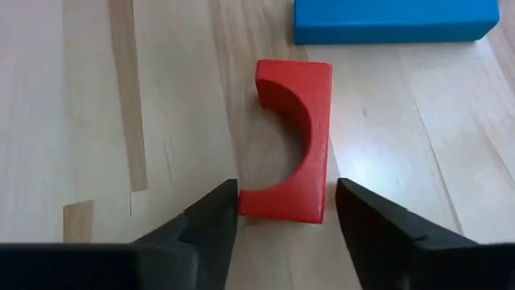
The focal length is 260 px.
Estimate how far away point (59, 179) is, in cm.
12.9
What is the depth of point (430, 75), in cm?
12.5
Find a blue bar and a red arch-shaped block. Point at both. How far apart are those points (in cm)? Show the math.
Blue bar: at (394, 20), depth ≈ 11.7 cm
Red arch-shaped block: at (319, 140), depth ≈ 9.5 cm
Gap in the image plane ≈ 6.8 cm
Depth gap = 11.7 - 9.5 = 2.2 cm
Distance = sqrt(gap in the image plane^2 + depth gap^2) = sqrt(6.8^2 + 2.2^2) = 7.1 cm
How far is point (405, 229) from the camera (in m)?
0.064
